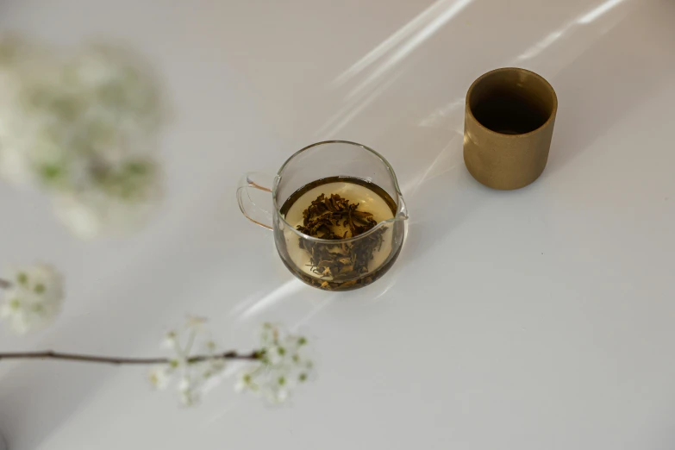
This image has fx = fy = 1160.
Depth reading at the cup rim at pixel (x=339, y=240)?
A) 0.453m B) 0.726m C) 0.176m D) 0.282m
B)
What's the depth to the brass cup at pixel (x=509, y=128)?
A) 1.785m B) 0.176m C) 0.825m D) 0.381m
C)
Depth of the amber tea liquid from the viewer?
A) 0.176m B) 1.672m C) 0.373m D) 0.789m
D)
